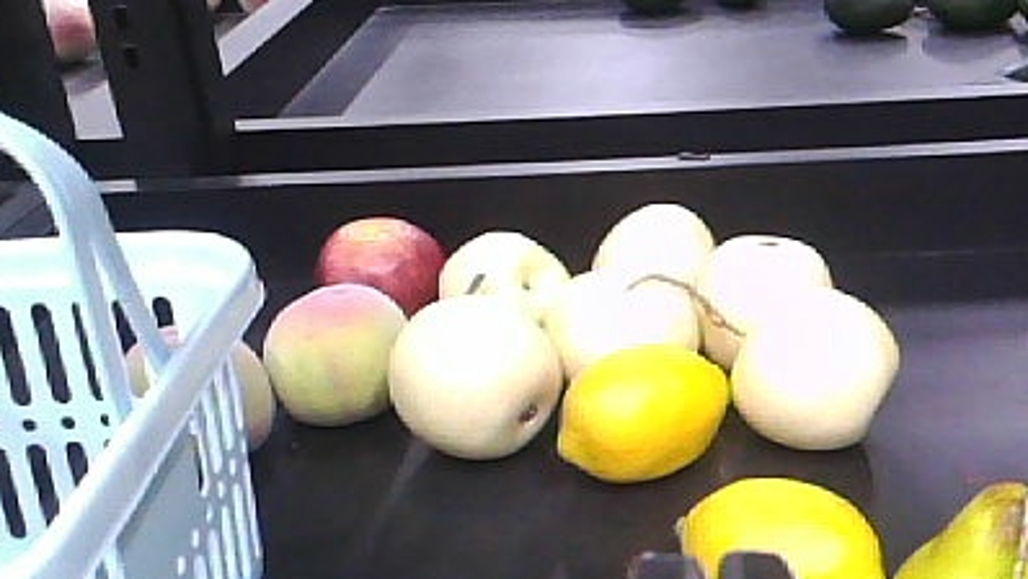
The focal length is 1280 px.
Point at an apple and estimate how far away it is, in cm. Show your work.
Location: (329, 342)
Endpoints: (334, 285), (334, 425)
Apparent size = 425 - 285 = 140 px
Real size ~ 7.7 cm
Distance from the camera = focal length * real size / apparent size = 1280 * 7.7 / 140 = 70.4 cm
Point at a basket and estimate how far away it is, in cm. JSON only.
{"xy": [71, 551], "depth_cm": 34.1}
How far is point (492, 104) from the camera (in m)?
1.23
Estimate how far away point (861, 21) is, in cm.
139.6
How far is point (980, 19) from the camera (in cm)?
139.1
